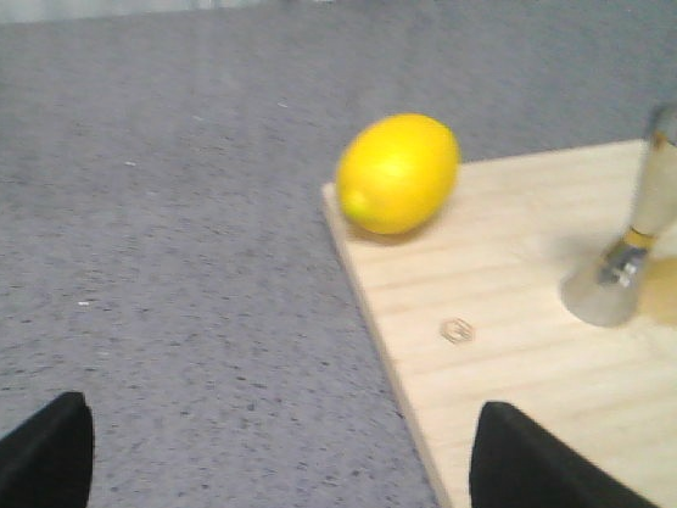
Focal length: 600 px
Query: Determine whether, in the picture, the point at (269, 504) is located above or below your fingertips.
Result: below
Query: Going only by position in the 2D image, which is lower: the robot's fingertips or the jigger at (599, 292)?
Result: the robot's fingertips
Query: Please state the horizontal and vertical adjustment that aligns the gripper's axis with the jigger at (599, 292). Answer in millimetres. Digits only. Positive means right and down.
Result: [+169, +54]
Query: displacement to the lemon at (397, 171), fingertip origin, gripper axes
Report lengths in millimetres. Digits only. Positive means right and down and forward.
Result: [+64, -6, +229]
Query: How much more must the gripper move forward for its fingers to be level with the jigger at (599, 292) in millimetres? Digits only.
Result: 197
